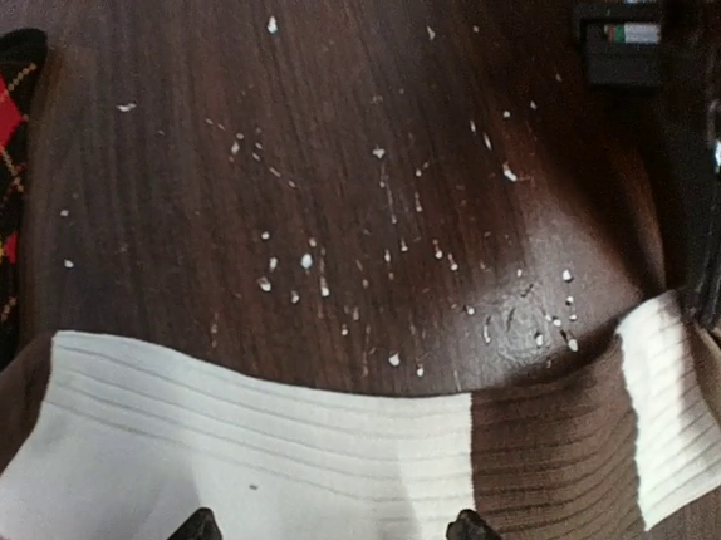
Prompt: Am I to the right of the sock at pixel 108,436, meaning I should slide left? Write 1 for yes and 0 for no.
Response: 1

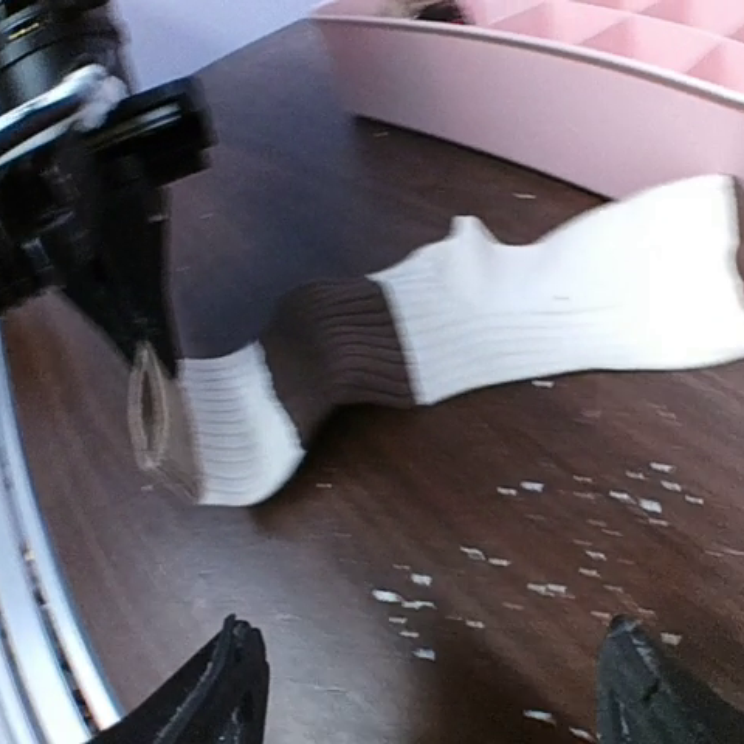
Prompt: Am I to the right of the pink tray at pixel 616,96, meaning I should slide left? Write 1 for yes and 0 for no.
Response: 0

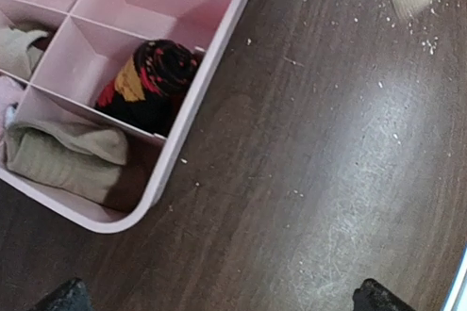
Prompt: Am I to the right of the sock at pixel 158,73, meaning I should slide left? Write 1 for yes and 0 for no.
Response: 1

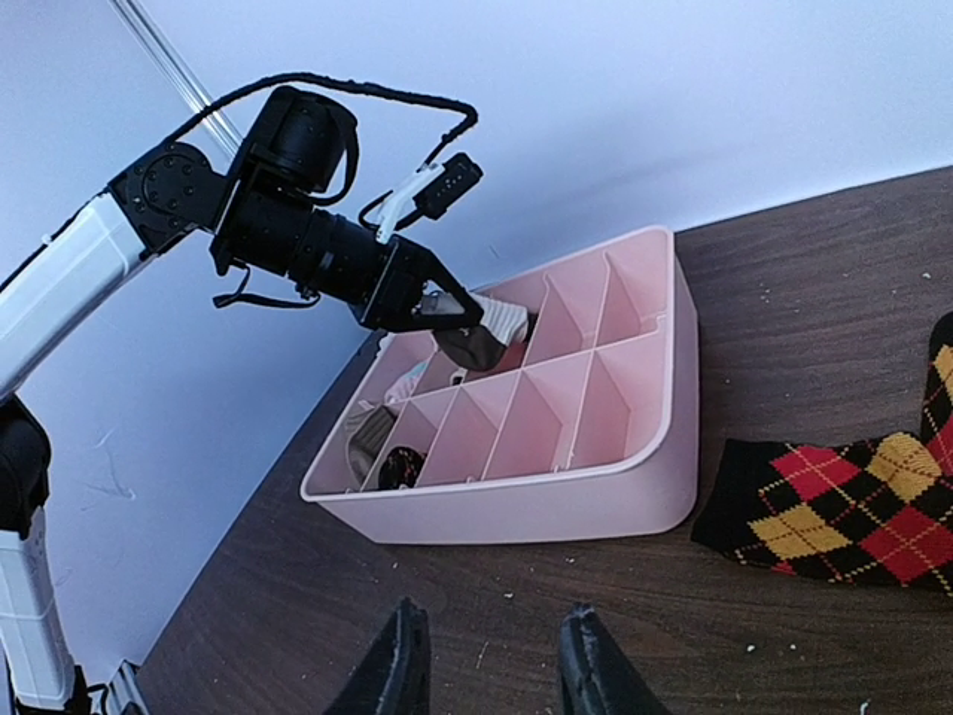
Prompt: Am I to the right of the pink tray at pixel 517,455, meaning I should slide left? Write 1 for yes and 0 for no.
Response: 0

